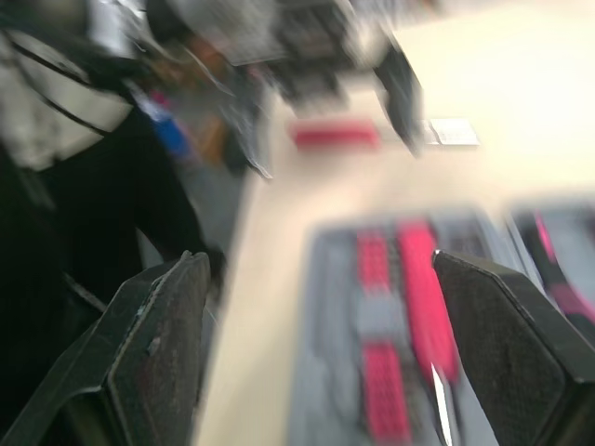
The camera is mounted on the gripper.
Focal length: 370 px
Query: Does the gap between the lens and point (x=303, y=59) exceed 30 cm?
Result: nope
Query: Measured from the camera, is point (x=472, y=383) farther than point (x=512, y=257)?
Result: nope
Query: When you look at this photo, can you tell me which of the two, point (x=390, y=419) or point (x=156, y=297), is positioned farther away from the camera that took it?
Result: point (x=390, y=419)
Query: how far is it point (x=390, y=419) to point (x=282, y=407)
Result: 5.5 cm
